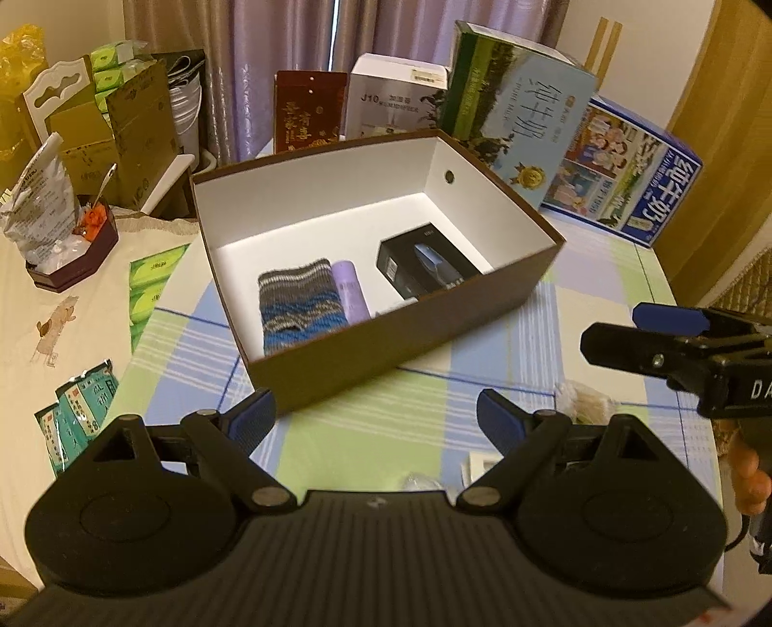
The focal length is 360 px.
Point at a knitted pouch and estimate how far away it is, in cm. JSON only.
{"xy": [299, 309], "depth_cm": 36.6}
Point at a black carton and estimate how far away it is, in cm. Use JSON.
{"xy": [425, 265], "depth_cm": 39.7}
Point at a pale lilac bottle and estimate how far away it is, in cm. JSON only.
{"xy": [351, 297], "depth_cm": 38.8}
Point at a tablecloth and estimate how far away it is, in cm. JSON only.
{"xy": [434, 405], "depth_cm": 35.2}
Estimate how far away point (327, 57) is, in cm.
113.4
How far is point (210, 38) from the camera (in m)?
1.022
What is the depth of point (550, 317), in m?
0.438
